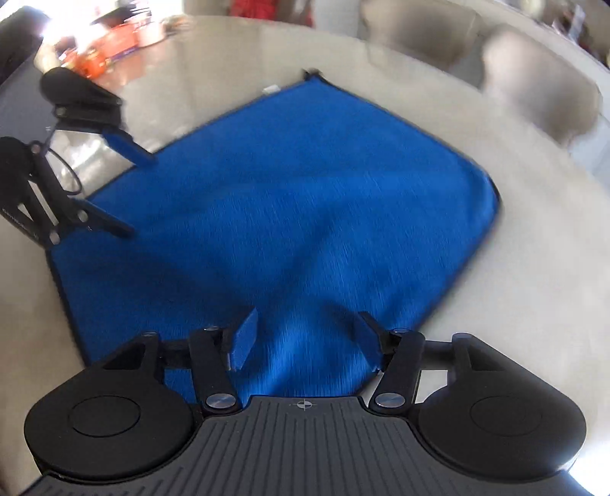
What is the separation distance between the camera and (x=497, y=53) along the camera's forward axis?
59.0cm

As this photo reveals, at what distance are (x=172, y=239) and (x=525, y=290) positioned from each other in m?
0.282

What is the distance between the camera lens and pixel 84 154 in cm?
27.5

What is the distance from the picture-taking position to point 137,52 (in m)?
0.523

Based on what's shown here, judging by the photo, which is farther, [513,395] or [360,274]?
[360,274]

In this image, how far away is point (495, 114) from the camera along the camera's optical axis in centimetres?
33.7

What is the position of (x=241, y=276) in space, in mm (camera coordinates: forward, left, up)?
(180, 42, -15)

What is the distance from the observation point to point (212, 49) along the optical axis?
451 millimetres

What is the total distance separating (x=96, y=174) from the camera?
0.826 ft

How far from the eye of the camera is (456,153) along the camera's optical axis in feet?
0.836

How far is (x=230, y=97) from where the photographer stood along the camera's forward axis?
32.1 centimetres

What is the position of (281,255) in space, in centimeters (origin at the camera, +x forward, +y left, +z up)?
(18.8, 1.6, -0.1)

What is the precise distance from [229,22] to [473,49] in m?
0.783

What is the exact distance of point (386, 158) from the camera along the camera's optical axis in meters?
0.242

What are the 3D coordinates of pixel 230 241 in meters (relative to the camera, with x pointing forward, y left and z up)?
(0.192, 0.052, 0.009)

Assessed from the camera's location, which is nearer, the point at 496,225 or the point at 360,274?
the point at 360,274

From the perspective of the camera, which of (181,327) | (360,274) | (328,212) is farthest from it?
(328,212)

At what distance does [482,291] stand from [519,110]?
917 mm

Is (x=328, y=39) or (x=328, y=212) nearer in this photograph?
(x=328, y=212)

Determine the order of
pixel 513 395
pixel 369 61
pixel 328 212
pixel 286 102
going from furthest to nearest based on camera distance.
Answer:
pixel 369 61 → pixel 286 102 → pixel 328 212 → pixel 513 395

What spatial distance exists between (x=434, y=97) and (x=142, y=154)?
380 mm

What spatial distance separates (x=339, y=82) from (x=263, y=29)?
38.2 cm

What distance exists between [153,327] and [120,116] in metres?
0.184
